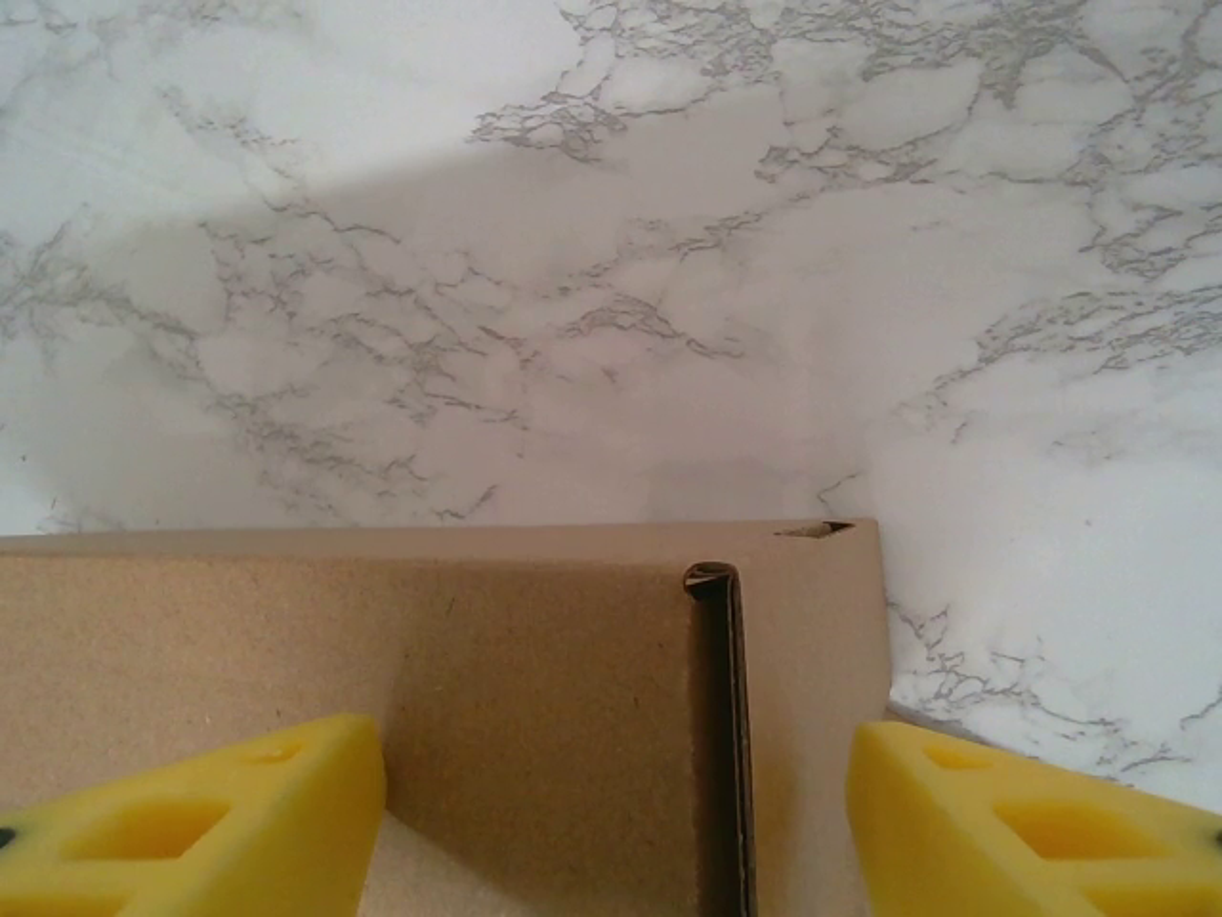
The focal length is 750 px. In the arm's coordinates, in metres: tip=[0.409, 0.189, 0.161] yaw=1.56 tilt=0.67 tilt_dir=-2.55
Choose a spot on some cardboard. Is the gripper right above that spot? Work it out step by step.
Cardboard: at (569, 686)
Going straight down, the gripper lands at: (615, 755)
Error right in the picture: about -0.003 m
Error up in the picture: about 0.009 m
Picture right, in the arm's axes = (cos(yaw), sin(yaw)) = (cos(1.56), sin(1.56)) = (0.011, 1.000)
Picture up, in the arm's axes = (-sin(yaw), cos(yaw)) = (-1.000, 0.011)
Move = error right * picture right + error up * picture up = -0.003 * (0.011, 1.000) + 0.009 * (-1.000, 0.011) = (-0.009, -0.003) m
New position = tip + move = (0.409, 0.189) + (-0.009, -0.003) = (0.400, 0.186) m
Length of the move = sqrt((-0.009)^2 + (-0.003)^2) = 0.009 m
Lined up (within 0.02 m)? 0.009 < 0.02, so yes
